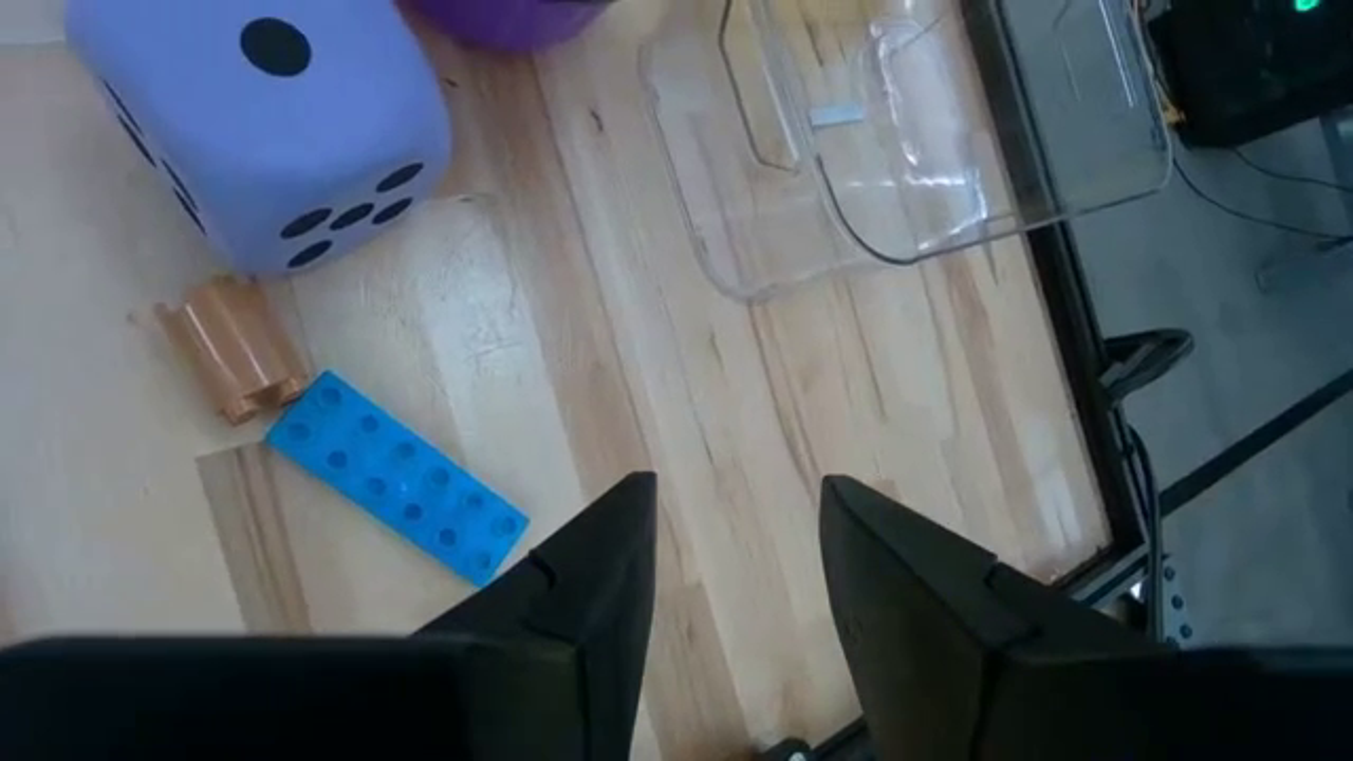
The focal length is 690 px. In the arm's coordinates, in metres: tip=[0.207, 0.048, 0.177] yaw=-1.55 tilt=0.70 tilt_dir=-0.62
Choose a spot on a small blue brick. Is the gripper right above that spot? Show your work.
Small blue brick: pixel (335, 432)
Where the gripper would land: (491, 505)
Offset right in the image ≈ -0.057 m
Offset up in the image ≈ 0.025 m
Image right, in the arm's axes = (cos(yaw), sin(yaw)) = (cos(-1.55), sin(-1.55)) = (0.021, -1.000)
Image up, in the arm's axes = (-sin(yaw), cos(yaw)) = (1.000, 0.021)
Move = offset right × image right + offset up × image up = -0.057 × (0.021, -1.000) + 0.025 × (1.000, 0.021) = (0.024, 0.058) m
Target = tip + move = (0.207, 0.048) + (0.024, 0.058) = (0.231, 0.106) m
Length of the move = √(0.024² + 0.058²) = 0.063 m
Lined up (within 0.02 m)? 0.063 ≥ 0.02, so no
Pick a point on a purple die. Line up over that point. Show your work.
Purple die: pixel (275, 96)
Where the gripper would land: (491, 505)
Offset right in the image ≈ -0.081 m
Offset up in the image ≈ 0.111 m
Image right, in the arm's axes = (cos(yaw), sin(yaw)) = (cos(-1.55), sin(-1.55)) = (0.021, -1.000)
Image up, in the arm's axes = (-sin(yaw), cos(yaw)) = (1.000, 0.021)
Move = offset right × image right + offset up × image up = -0.081 × (0.021, -1.000) + 0.111 × (1.000, 0.021) = (0.109, 0.083) m
Target = tip + move = (0.207, 0.048) + (0.109, 0.083) = (0.316, 0.131) m
Length of the move = √(0.109² + 0.083²) = 0.137 m
Lined up to begin with (within 0.02 m)? 0.137 ≥ 0.02, so no
